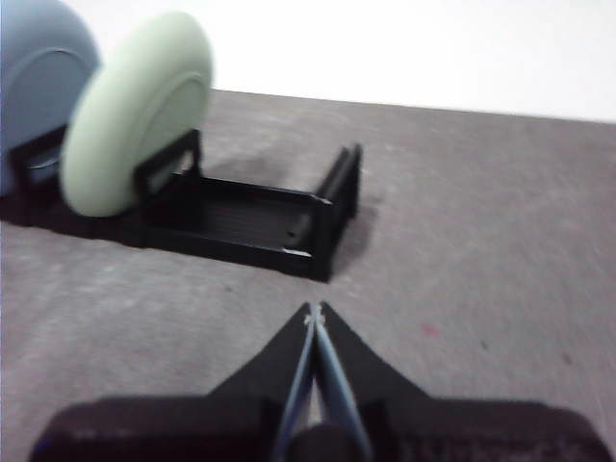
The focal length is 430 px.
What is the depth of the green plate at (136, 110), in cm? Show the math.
True size: about 17.7 cm
Opposite edges: (62, 195), (205, 34)
Apparent size = sqrt((205 - 62)^2 + (195 - 34)^2) = 215 px
Depth = focal length * true size / apparent size = 430 * 17.7 / 215 = 35.4 cm
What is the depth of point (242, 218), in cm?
43.3
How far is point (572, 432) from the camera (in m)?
0.053
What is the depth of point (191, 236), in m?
0.381
